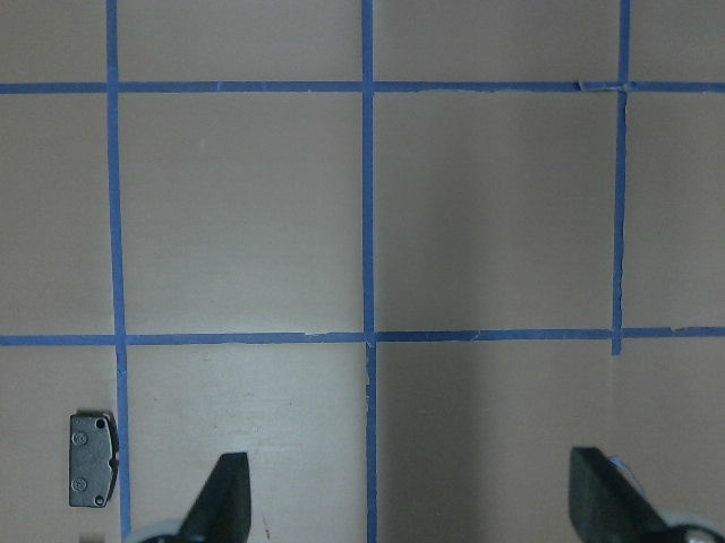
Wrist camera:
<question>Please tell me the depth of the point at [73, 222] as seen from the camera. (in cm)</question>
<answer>about 49.9 cm</answer>
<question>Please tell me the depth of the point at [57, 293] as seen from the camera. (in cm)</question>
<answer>about 50.2 cm</answer>
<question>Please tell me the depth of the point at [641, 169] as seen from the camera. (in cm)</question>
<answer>about 50.9 cm</answer>
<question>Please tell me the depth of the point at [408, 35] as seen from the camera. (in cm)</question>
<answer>about 49.7 cm</answer>
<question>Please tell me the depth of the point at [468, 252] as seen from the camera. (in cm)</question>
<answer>about 50.9 cm</answer>
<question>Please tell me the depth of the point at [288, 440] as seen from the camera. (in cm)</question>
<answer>about 51.4 cm</answer>
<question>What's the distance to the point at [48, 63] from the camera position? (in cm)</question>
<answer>about 49.1 cm</answer>
